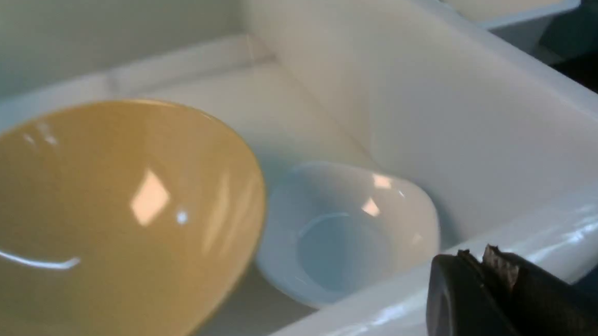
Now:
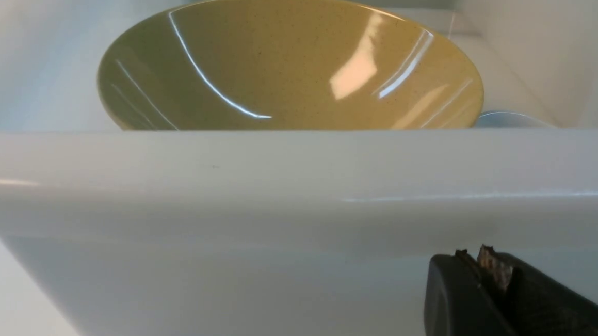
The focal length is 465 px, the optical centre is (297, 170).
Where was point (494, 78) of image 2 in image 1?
[295, 108]
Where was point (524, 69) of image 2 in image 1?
[317, 95]
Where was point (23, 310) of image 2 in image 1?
out of view
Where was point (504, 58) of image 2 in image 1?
[301, 84]
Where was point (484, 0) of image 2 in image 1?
[269, 31]
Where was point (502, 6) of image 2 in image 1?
[283, 37]
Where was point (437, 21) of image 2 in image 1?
[235, 55]
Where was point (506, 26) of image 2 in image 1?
[293, 56]
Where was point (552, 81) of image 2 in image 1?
[339, 107]
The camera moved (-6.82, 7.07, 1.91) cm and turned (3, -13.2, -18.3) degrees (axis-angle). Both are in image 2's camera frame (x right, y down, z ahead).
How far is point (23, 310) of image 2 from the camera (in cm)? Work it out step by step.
Match in image 1: out of view, so can't triangulate
Depth by eye ≈ 23.3 cm
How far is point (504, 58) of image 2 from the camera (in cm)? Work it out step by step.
Match in image 1: (301, 84)
Lens distortion: small
With the camera's turn undone = (301, 84) rotated by (-3, 13.2, 18.3) degrees = (432, 129)
Parallax in x = 432 - 504 = -72 px
Pixels from centre = 432 - 297 = 135 px
Depth = (focal length * move right - pixels from centre * move ahead) / parallax = (465 * (-6.82) - 135 * 1.91) / (-72) = (-3171.3 - 257.85) / (-72) = -3429.15 / (-72) = 47.6 cm
